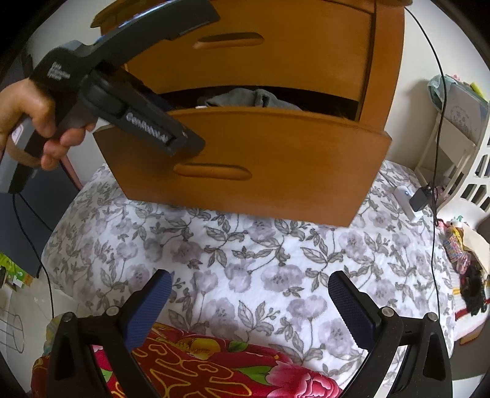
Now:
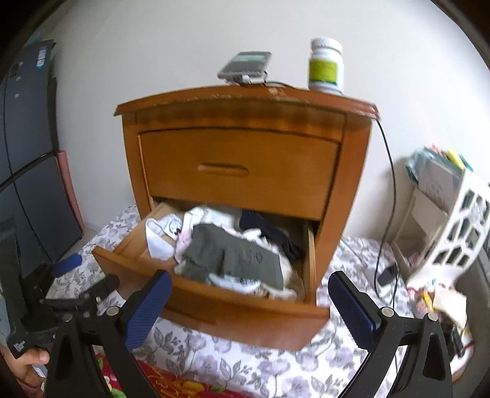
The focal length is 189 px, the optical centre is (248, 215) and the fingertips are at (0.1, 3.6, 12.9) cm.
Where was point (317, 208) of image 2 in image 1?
[354, 84]
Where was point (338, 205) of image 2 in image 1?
[379, 84]
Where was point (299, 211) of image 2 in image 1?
[331, 86]
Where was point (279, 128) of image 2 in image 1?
out of view
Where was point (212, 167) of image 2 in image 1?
[214, 41]
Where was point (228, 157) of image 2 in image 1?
[234, 25]
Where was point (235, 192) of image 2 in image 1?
[246, 66]
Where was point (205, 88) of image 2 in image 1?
out of view
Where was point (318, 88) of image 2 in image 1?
out of view
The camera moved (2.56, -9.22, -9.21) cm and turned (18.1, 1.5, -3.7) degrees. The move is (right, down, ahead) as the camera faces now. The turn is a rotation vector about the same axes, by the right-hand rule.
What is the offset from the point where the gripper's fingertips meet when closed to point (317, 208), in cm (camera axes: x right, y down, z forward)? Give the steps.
Same point in image 1: (354, 84)
Lens distortion: too large to triangulate
Depth ≈ 32.5 cm
Right of the camera ≈ 12.4 cm
Down from the camera ≈ -1.2 cm
Offset = (right, down, depth) - fingertips = (12.4, -1.2, 32.5) - (0.1, 3.6, 12.9) = (12.3, -4.8, 19.6) cm
Is that point where the fingertips would close? no
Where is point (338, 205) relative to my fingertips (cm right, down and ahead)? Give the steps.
Same point in image 1: (379, 84)
Lens distortion: too large to triangulate
Depth ≈ 30.2 cm
Right of the camera ≈ 15.8 cm
Down from the camera ≈ -1.7 cm
Offset = (right, down, depth) - fingertips = (15.8, -1.7, 30.2) - (0.1, 3.6, 12.9) = (15.7, -5.3, 17.3) cm
Is that point where the fingertips would close? no
